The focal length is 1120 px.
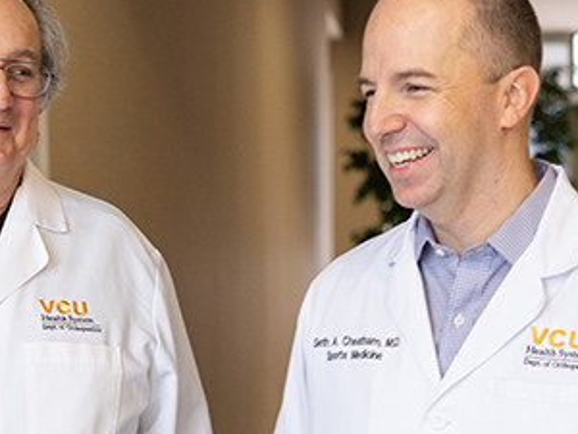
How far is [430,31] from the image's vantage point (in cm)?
173

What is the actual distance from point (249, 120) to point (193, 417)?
11.6 ft

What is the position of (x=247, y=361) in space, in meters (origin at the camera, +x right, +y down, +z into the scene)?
(-0.20, 0.71, 5.46)

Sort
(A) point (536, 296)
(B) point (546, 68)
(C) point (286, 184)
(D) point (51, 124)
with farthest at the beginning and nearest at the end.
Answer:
1. (B) point (546, 68)
2. (C) point (286, 184)
3. (D) point (51, 124)
4. (A) point (536, 296)

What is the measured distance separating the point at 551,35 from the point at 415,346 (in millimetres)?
9588

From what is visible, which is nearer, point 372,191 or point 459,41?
point 459,41

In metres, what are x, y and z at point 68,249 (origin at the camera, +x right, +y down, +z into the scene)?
(-0.40, 0.06, 2.00)

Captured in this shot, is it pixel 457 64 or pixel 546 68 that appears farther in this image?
pixel 546 68

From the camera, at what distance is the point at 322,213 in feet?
29.9

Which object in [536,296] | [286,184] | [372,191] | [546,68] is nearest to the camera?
[536,296]

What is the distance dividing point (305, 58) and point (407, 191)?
5.98m

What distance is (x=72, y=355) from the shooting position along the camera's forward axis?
189 cm

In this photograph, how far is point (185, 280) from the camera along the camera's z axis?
3957 millimetres

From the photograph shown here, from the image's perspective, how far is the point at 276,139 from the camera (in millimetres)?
6503

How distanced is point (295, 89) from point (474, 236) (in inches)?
217

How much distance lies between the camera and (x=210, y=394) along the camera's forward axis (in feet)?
14.3

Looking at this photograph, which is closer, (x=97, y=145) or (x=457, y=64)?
(x=457, y=64)

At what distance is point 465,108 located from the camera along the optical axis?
1.74m

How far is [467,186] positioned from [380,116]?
0.18 metres

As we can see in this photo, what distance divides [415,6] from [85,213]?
0.73 m

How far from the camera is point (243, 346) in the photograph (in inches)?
209

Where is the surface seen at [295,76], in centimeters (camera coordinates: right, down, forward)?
(4, -91, 724)

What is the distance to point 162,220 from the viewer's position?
3.72 metres
